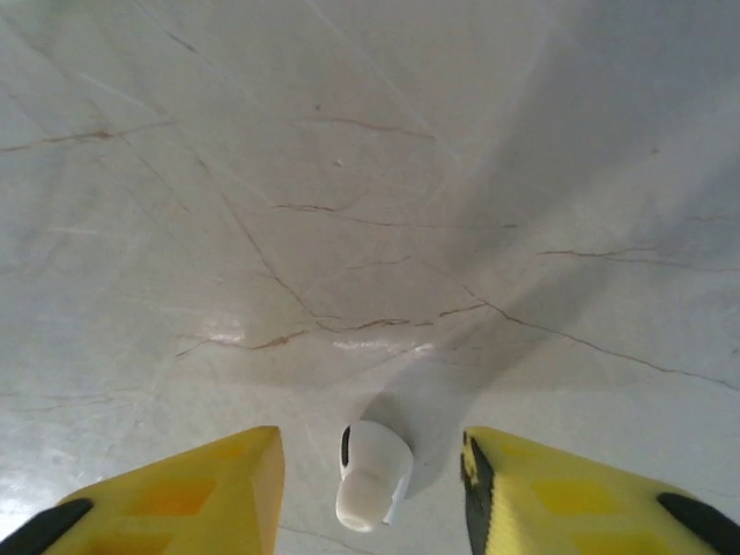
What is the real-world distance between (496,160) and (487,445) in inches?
2.04

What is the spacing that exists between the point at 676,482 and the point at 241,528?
4.32 inches

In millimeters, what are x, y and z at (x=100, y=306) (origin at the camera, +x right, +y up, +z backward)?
(-59, -6, -100)

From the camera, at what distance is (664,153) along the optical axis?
0.272 feet

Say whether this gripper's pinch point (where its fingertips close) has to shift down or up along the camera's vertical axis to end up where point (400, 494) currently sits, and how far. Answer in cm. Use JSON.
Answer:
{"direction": "down", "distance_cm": 1.8}

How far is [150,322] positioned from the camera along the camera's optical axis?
10.1cm

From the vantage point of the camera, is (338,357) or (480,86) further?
(338,357)

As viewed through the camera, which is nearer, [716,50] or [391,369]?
[716,50]

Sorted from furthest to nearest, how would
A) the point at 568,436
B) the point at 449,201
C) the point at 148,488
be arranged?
the point at 568,436 > the point at 449,201 > the point at 148,488

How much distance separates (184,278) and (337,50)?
0.181ft

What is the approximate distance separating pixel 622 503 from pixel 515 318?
0.042 metres

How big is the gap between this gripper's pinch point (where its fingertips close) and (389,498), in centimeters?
1.6

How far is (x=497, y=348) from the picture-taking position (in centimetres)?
10.0

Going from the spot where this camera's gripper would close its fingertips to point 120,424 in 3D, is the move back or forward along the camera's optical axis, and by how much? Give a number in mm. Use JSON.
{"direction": "forward", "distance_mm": 21}

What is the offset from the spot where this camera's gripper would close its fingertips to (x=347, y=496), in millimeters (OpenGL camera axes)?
(-5, -13, -8)

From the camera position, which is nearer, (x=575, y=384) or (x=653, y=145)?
(x=653, y=145)

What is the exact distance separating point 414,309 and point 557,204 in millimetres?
35

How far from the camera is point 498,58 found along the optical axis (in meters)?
0.078

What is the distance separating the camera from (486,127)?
0.082 m

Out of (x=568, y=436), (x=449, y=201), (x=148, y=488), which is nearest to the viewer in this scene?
(x=148, y=488)

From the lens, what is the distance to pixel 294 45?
7.8cm

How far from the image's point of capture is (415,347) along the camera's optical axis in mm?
101

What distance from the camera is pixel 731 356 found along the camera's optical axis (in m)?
0.099

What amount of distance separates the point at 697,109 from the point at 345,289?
0.239 feet

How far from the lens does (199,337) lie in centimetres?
10.2

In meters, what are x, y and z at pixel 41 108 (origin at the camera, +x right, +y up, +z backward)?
(-0.061, 0.032, -0.084)

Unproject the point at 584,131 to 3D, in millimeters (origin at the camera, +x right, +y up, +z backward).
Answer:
(40, 27, -82)
